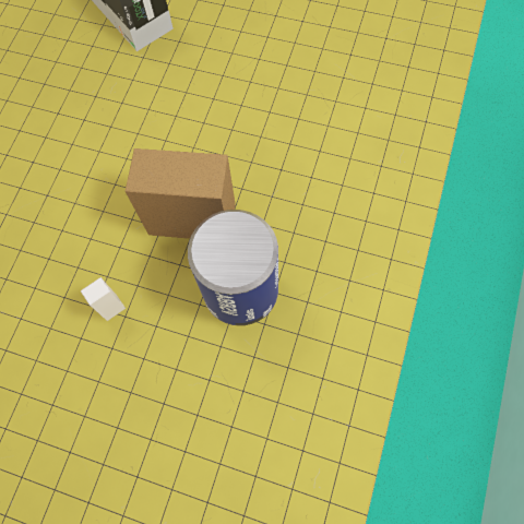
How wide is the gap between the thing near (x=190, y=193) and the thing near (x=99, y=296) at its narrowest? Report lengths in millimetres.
71 mm.
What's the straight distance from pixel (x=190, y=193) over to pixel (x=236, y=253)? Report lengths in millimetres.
75 mm.
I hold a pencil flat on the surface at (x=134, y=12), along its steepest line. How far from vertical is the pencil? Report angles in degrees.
0 degrees.
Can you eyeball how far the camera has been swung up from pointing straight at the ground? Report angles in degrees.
21 degrees.
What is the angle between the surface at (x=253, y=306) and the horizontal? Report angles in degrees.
90 degrees.
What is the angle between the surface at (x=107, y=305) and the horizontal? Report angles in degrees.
90 degrees.
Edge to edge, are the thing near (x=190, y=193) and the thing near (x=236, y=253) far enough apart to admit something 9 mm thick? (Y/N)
Y.
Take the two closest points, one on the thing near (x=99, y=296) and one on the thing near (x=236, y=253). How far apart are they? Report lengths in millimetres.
78 mm.
